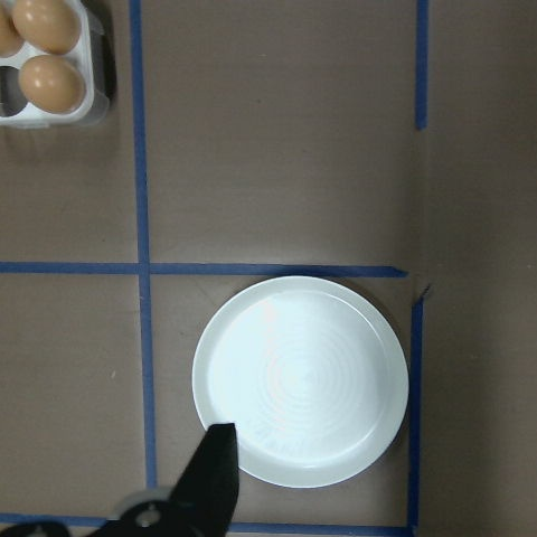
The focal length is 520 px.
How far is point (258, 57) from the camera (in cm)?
43.2
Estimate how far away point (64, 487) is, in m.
0.479
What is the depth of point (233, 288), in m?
0.454
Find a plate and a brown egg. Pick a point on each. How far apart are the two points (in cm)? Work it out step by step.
Plate: pixel (300, 363), depth ≈ 45.4 cm
Brown egg: pixel (49, 81), depth ≈ 38.4 cm
Gap in the image plane ≈ 28.6 cm
Depth gap = 45.4 - 38.4 = 7.0 cm
Straight-line distance = √(gap in the image plane² + depth gap²) = √(28.6² + 7.0²) = 29.4 cm
